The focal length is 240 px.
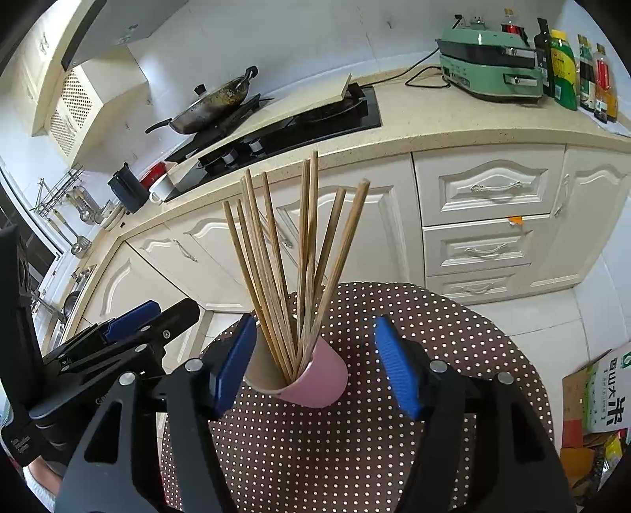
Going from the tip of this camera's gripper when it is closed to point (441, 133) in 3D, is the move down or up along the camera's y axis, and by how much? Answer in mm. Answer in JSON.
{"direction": "up", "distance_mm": 268}

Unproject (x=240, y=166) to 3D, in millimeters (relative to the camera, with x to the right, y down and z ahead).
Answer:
(-202, -244, 603)

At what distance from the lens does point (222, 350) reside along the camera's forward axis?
89mm

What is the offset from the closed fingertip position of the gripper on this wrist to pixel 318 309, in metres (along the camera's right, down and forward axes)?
(0.002, 0.006, 0.064)

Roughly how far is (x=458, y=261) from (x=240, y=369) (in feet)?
2.40

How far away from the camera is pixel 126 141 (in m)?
1.09

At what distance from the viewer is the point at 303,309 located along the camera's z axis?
191 millimetres

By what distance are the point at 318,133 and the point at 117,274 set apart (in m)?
1.05

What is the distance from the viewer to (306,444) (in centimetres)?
22.5

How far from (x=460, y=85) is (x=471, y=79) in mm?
84

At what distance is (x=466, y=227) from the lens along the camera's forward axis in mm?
541

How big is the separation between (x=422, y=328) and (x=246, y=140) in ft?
2.06

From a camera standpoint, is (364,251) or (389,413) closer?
(389,413)

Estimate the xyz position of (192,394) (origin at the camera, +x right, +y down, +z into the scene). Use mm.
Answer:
(-40, 44, 62)

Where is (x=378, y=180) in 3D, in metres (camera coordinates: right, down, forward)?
(0.138, -0.166, 0.497)

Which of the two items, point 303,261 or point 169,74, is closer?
point 303,261

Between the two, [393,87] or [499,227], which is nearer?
[499,227]

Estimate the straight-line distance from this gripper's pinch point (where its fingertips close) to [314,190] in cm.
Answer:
7.7

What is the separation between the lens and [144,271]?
1004mm

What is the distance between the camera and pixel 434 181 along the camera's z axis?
18.34 inches

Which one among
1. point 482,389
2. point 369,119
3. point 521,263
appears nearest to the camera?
point 482,389

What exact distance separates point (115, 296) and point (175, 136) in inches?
35.49

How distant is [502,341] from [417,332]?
11.2 centimetres

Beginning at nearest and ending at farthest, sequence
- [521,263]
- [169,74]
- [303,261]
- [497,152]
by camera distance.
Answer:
[303,261] < [497,152] < [521,263] < [169,74]

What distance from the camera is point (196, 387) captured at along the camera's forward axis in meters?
0.07

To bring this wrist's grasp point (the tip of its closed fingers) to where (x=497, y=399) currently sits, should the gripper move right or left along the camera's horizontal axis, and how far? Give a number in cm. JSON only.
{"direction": "right", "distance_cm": 5.8}

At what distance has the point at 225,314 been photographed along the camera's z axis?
139.4 cm
